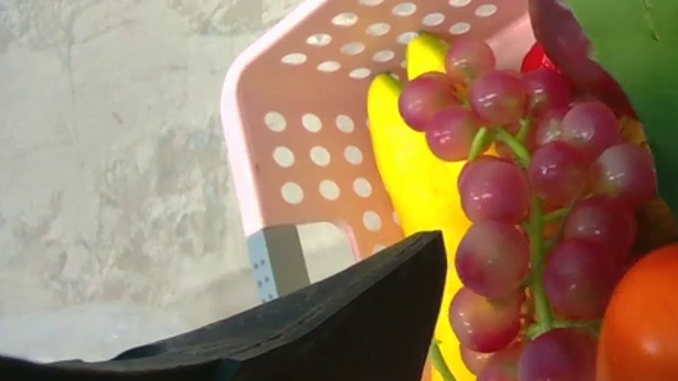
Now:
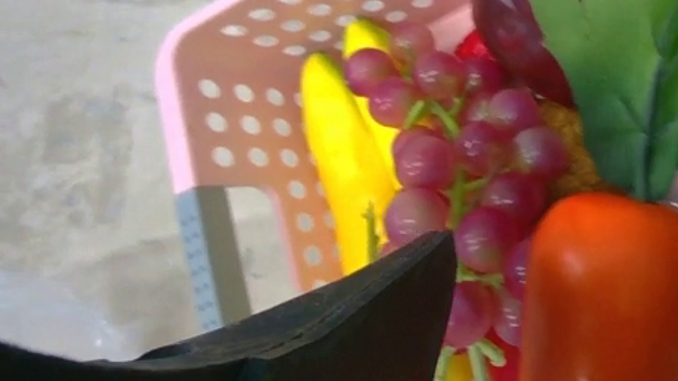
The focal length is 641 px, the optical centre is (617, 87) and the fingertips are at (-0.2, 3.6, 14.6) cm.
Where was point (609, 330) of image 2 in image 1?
out of view
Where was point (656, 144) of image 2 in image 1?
out of view
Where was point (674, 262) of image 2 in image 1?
out of view
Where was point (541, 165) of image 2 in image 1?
[630, 188]
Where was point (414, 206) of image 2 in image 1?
[489, 241]
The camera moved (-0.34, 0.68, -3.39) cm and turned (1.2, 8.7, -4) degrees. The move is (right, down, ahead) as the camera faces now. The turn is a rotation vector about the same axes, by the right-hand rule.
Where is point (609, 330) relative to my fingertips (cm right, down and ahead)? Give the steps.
Same point in image 1: out of view, so can't triangulate
Depth ~ 13.4 cm
Right of the camera = (x - centre x) * depth / focal length = (609 - 617) * 13.4 / 641 = -0.2 cm
Down from the camera = (y - centre y) * depth / focal length = (330 - 87) * 13.4 / 641 = 5.1 cm
Offset = (right, down, depth) - fingertips = (-0.2, 5.1, 13.4) - (-0.2, 3.6, 14.6) = (0.0, 1.5, -1.2) cm
Between the fingers? yes
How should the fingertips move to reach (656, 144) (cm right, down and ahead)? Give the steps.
Same point in image 1: out of view, so can't triangulate
Depth ~ 15.6 cm
Right of the camera = (x - centre x) * depth / focal length = (656 - 617) * 15.6 / 641 = 0.9 cm
Down from the camera = (y - centre y) * depth / focal length = (144 - 87) * 15.6 / 641 = 1.4 cm
Offset = (right, down, depth) - fingertips = (0.9, 1.4, 15.6) - (-0.2, 3.6, 14.6) = (1.1, -2.2, 1.0) cm
Between the fingers? no
